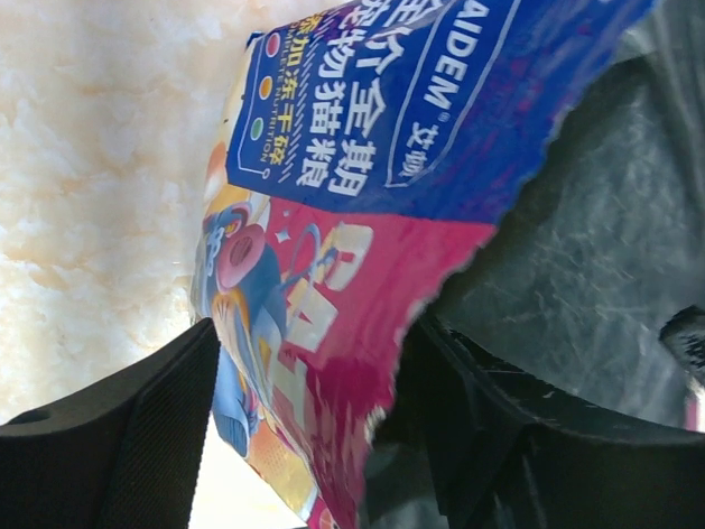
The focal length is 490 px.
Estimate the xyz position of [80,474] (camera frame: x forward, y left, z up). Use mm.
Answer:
(61, 36, -28)

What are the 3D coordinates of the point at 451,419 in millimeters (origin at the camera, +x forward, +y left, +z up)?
(113, -22, -36)

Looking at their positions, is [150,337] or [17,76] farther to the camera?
[150,337]

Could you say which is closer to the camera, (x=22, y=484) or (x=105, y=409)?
(x=22, y=484)

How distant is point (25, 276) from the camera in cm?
34.8

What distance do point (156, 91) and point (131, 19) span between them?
5.3cm

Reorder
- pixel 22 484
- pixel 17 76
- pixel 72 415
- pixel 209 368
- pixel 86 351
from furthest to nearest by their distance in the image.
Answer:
pixel 86 351, pixel 17 76, pixel 209 368, pixel 72 415, pixel 22 484

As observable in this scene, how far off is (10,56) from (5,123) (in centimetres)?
4.7

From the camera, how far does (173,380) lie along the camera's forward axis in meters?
0.099

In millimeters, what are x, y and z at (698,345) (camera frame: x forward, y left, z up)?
(124, -85, -20)

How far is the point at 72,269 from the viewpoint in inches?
14.12

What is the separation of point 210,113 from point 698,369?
352mm

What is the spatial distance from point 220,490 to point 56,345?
19.4 centimetres

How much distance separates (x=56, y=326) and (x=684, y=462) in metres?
0.410

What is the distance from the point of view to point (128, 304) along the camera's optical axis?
0.378 meters

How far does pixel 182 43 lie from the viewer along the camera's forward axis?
36.1 centimetres

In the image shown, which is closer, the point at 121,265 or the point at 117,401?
the point at 117,401

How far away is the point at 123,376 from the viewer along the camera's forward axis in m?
0.093

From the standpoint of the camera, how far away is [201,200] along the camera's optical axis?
15.17 inches

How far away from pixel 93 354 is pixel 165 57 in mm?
240

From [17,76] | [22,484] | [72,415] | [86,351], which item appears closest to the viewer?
[22,484]

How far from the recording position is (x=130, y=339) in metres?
0.383

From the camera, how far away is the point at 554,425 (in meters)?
0.069
